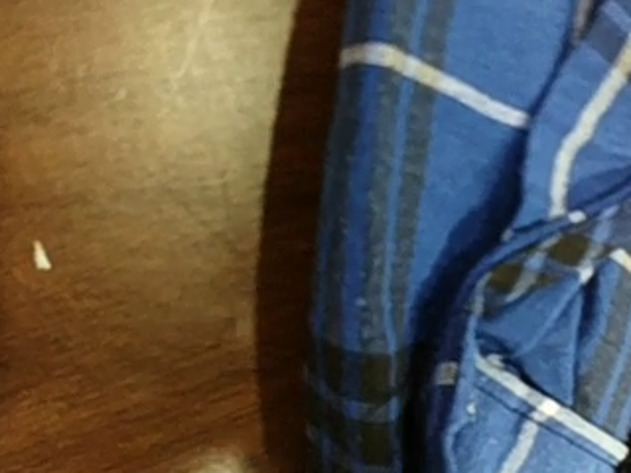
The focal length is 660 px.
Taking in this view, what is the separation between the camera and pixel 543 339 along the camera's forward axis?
11.7 centimetres

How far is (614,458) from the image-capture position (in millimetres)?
125

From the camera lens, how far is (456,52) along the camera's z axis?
0.343 ft

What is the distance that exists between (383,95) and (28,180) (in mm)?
58

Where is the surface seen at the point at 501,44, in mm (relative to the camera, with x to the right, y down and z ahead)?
(32, -34, 110)

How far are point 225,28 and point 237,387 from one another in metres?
0.062

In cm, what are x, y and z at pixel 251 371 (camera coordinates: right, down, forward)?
(-1.2, 2.4, 11.8)

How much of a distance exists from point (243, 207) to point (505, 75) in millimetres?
52

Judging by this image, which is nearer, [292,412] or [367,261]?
[367,261]

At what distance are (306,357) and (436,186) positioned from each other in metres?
0.040

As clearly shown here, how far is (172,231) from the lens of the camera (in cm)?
11.0

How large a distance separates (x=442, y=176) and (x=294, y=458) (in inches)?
2.38

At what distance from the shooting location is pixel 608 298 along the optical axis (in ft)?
0.392

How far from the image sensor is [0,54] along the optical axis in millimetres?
95

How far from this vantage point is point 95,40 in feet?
0.328

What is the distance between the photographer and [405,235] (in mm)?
104

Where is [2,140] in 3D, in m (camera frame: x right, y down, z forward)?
(-0.050, -0.014, 0.097)

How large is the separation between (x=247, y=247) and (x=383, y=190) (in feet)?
0.091

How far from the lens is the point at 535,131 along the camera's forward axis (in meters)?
0.116

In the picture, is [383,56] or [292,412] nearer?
[383,56]
